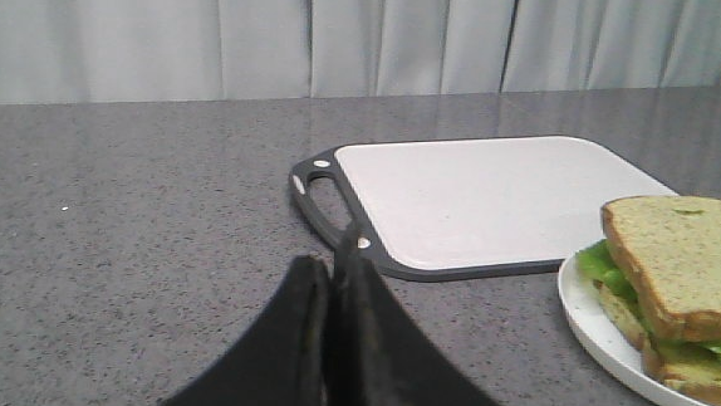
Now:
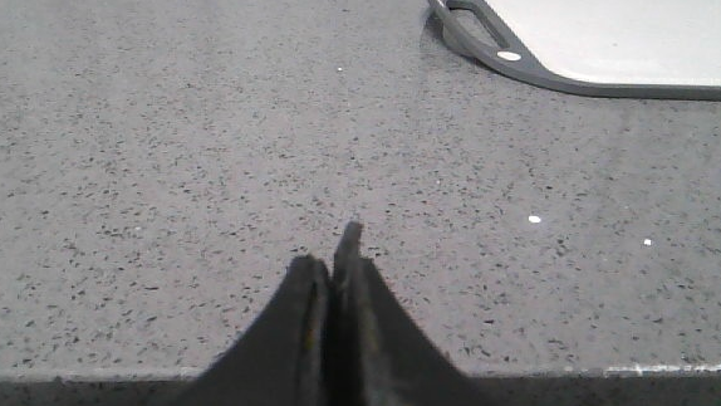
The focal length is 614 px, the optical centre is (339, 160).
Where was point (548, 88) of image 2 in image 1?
[391, 276]
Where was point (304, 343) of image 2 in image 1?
on the gripper
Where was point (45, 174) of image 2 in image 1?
out of view
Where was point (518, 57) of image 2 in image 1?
[367, 243]
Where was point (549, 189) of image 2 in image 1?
hidden
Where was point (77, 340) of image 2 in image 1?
out of view
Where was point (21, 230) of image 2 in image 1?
out of view
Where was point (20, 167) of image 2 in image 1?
out of view
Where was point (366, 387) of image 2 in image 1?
on the gripper
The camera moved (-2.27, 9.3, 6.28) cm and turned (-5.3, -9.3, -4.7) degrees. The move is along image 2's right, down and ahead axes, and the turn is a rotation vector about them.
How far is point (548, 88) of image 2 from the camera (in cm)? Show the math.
Same point in image 1: (391, 276)
Lens distortion: small
Corrected for the turn = (391, 276) rotated by (5.3, 9.3, 4.7) degrees = (485, 228)
Shift in y = 228 - 88 = 140 px
Pixels from centre = 228 - 160 = 68 px
Depth = (focal length * move down - pixels from centre * move ahead) / shift = (614 * 9.3 - 68 * 6.28) / 140 = (5710.2 - 427.04) / 140 = 5283.16 / 140 = 37.7 cm
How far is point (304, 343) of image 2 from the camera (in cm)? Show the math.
Same point in image 1: it moves with the camera, so can't triangulate
Depth: about 8.8 cm
